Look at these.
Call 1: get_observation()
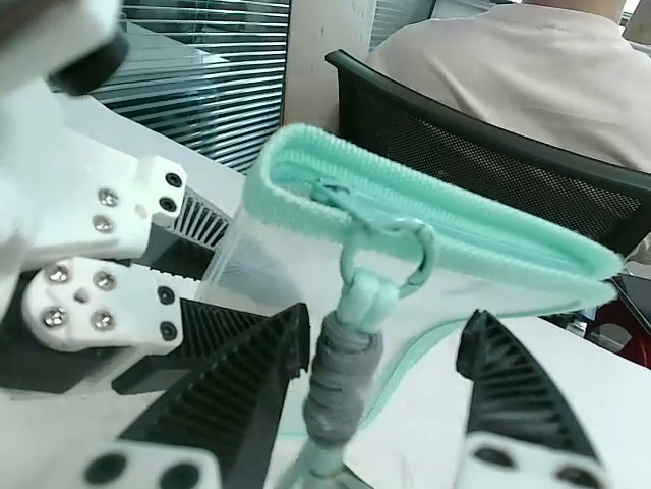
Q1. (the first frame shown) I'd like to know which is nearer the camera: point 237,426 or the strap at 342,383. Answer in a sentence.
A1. Pretty sure it's point 237,426.

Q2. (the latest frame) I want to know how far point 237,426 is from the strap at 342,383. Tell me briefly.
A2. Close to 5.4 centimetres.

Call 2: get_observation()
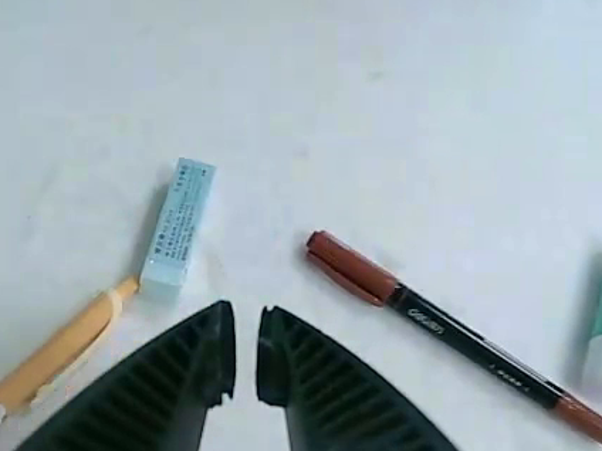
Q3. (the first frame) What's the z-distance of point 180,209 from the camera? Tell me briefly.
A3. Somewhere near 17.1 centimetres.

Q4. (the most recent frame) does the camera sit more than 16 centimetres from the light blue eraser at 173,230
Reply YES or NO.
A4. YES

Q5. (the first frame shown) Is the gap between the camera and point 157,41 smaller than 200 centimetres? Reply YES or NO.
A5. YES

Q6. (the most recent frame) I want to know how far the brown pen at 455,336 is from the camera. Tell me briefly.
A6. 26.1 centimetres.

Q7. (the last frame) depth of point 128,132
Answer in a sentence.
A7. I'd estimate 29.9 centimetres.

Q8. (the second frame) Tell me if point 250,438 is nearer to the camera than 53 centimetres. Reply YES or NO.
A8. YES

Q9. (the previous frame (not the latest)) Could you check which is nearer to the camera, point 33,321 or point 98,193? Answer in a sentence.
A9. Point 33,321 is closer to the camera.

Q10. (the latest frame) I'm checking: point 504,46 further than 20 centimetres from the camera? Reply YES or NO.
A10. YES

